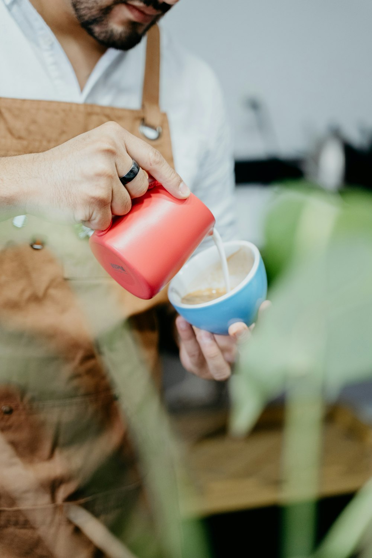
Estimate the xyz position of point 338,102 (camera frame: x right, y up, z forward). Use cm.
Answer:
(57, 66, 166)

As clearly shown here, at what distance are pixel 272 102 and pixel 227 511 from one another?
133 centimetres

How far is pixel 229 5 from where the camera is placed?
148cm

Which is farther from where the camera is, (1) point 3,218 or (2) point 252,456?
(2) point 252,456

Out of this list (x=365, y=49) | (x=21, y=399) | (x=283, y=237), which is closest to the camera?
(x=283, y=237)

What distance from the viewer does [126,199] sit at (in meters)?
0.50

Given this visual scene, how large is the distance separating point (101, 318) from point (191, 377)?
97 cm

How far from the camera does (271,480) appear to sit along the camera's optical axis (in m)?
1.14

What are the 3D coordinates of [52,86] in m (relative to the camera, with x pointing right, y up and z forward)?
(-0.22, 0.32, 0.74)

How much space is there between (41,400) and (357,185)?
4.08ft

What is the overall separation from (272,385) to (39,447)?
0.52 m

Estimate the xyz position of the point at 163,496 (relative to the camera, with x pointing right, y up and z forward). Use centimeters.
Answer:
(-4, -41, 85)

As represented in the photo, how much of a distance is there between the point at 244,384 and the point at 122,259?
22 cm

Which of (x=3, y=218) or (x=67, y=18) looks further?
(x=67, y=18)

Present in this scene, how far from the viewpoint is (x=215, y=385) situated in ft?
5.41

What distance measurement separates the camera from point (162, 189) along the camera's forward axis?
0.53 metres

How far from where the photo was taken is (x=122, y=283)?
55cm

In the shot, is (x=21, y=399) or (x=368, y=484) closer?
(x=368, y=484)

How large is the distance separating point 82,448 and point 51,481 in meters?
0.07

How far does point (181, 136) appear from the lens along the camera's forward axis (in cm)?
86

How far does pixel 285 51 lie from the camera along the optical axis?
5.16 feet

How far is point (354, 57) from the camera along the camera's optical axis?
1621 mm

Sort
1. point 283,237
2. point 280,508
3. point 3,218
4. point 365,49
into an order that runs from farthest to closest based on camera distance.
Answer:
point 365,49 → point 280,508 → point 3,218 → point 283,237
